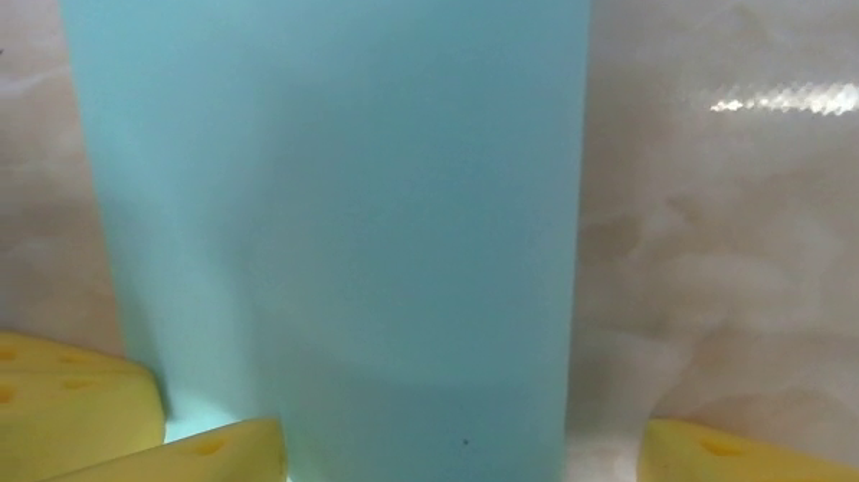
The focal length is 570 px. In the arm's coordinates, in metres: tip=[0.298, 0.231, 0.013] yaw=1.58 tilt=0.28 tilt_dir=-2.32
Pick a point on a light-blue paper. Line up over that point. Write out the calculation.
Light-blue paper: at (331, 71)
Where the gripper would land: (464, 445)
Gap right in the image ≈ -0.016 m
Gap up in the image ≈ 0.059 m
Image right, in the arm's axes = (cos(yaw), sin(yaw)) = (cos(1.58), sin(1.58)) = (-0.009, 1.000)
Image up, in the arm's axes = (-sin(yaw), cos(yaw)) = (-1.000, -0.009)
Move = gap right * image right + gap up * image up = -0.016 * (-0.009, 1.000) + 0.059 * (-1.000, -0.009) = (-0.059, -0.017) m
Target = tip + move = (0.298, 0.231) + (-0.059, -0.017) = (0.239, 0.214) m
Length of the move = sqrt((-0.059)^2 + (-0.017)^2) = 0.061 m
Lined up before moving (within 0.02 m)? 0.061 >= 0.02, so no
